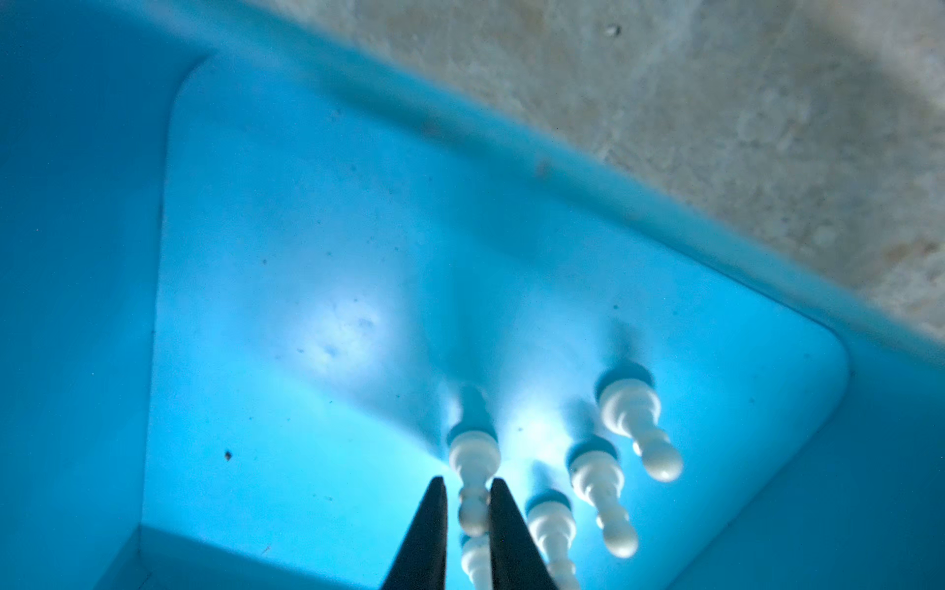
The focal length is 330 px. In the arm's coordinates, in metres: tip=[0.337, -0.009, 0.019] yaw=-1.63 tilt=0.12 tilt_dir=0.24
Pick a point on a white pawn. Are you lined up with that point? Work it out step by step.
White pawn: at (473, 453)
Going straight down, the gripper lands at: (463, 495)
Gap right in the picture ≈ 0.003 m
Gap up in the picture ≈ 0.009 m
Picture right, in the arm's axes = (cos(yaw), sin(yaw)) = (cos(-1.63), sin(-1.63)) = (-0.059, -0.998)
Picture up, in the arm's axes = (-sin(yaw), cos(yaw)) = (0.998, -0.059)
Move = gap right × picture right + gap up × picture up = 0.003 × (-0.059, -0.998) + 0.009 × (0.998, -0.059) = (0.009, -0.004) m
Goal = tip + move = (0.337, -0.009) + (0.009, -0.004) = (0.346, -0.013) m
Distance to move = √(0.009² + (-0.004)²) = 0.010 m
Lined up (within 0.02 m)? 0.010 < 0.02, so yes
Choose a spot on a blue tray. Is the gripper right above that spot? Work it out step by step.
Blue tray: at (77, 256)
Going straight down, the gripper lands at: (463, 495)
Gap right in the picture ≈ -0.071 m
Gap up in the picture ≈ 0.067 m
Picture right, in the arm's axes = (cos(yaw), sin(yaw)) = (cos(-1.63), sin(-1.63)) = (-0.059, -0.998)
Picture up, in the arm's axes = (-sin(yaw), cos(yaw)) = (0.998, -0.059)
Move = gap right × picture right + gap up × picture up = -0.071 × (-0.059, -0.998) + 0.067 × (0.998, -0.059) = (0.071, 0.067) m
Goal = tip + move = (0.337, -0.009) + (0.071, 0.067) = (0.408, 0.058) m
Distance to move = √(0.071² + 0.067²) = 0.098 m
Lined up (within 0.02 m)? 0.098 ≥ 0.02, so no
